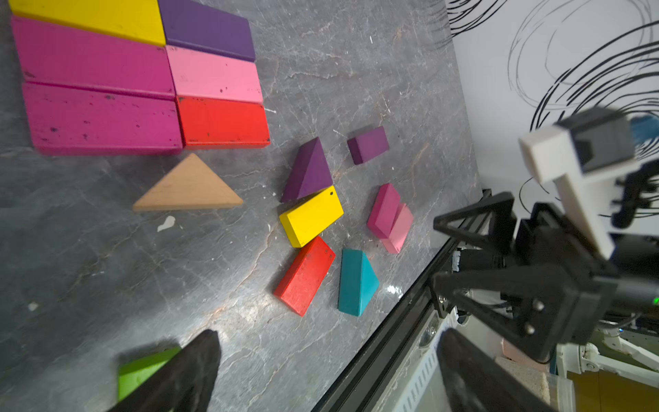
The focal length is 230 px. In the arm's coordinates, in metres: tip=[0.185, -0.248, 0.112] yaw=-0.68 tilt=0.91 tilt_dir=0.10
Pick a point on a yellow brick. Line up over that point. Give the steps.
Yellow brick: pixel (305, 220)
Spot straight below the gripper: (234, 294)
Gap right in the image ≈ 0.053 m
Gap up in the image ≈ 0.053 m
Image right, in the arm's axes = (cos(yaw), sin(yaw)) = (cos(-0.68), sin(-0.68)) = (0.778, -0.629)
Image up, in the arm's axes = (-sin(yaw), cos(yaw)) = (0.629, 0.778)
Move = gap right · image right + gap up · image up = 0.053 · (0.778, -0.629) + 0.053 · (0.629, 0.778) = (0.075, 0.008) m
Target = tip + move = (0.185, -0.248) + (0.075, 0.008) = (0.260, -0.240) m
Length of the move = √(0.075² + 0.008²) = 0.075 m
Lined up before moving (within 0.02 m)? 0.075 ≥ 0.02, so no
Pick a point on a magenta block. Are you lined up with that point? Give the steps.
Magenta block: pixel (81, 122)
Spot straight below the gripper: (234, 294)
Gap right in the image ≈ -0.085 m
Gap up in the image ≈ 0.094 m
Image right, in the arm's axes = (cos(yaw), sin(yaw)) = (cos(-0.68), sin(-0.68)) = (0.778, -0.629)
Image up, in the arm's axes = (-sin(yaw), cos(yaw)) = (0.629, 0.778)
Move = gap right · image right + gap up · image up = -0.085 · (0.778, -0.629) + 0.094 · (0.629, 0.778) = (-0.007, 0.127) m
Target = tip + move = (0.185, -0.248) + (-0.007, 0.127) = (0.178, -0.121) m
Length of the move = √((-0.007)² + 0.127²) = 0.127 m
Lined up (within 0.02 m)? 0.127 ≥ 0.02, so no
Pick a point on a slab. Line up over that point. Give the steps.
Slab: pixel (67, 56)
Spot straight below the gripper: (234, 294)
Gap right in the image ≈ -0.092 m
Gap up in the image ≈ 0.124 m
Image right, in the arm's axes = (cos(yaw), sin(yaw)) = (cos(-0.68), sin(-0.68)) = (0.778, -0.629)
Image up, in the arm's axes = (-sin(yaw), cos(yaw)) = (0.629, 0.778)
Move = gap right · image right + gap up · image up = -0.092 · (0.778, -0.629) + 0.124 · (0.629, 0.778) = (0.006, 0.154) m
Target = tip + move = (0.185, -0.248) + (0.006, 0.154) = (0.191, -0.094) m
Length of the move = √(0.006² + 0.154²) = 0.154 m
Lined up before moving (within 0.02 m)? 0.154 ≥ 0.02, so no
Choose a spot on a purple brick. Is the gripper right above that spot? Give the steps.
Purple brick: pixel (204, 29)
Spot straight below the gripper: (234, 294)
Gap right in the image ≈ -0.033 m
Gap up in the image ≈ 0.173 m
Image right, in the arm's axes = (cos(yaw), sin(yaw)) = (cos(-0.68), sin(-0.68)) = (0.778, -0.629)
Image up, in the arm's axes = (-sin(yaw), cos(yaw)) = (0.629, 0.778)
Move = gap right · image right + gap up · image up = -0.033 · (0.778, -0.629) + 0.173 · (0.629, 0.778) = (0.083, 0.155) m
Target = tip + move = (0.185, -0.248) + (0.083, 0.155) = (0.268, -0.093) m
Length of the move = √(0.083² + 0.155²) = 0.176 m
Lined up (within 0.02 m)? 0.176 ≥ 0.02, so no
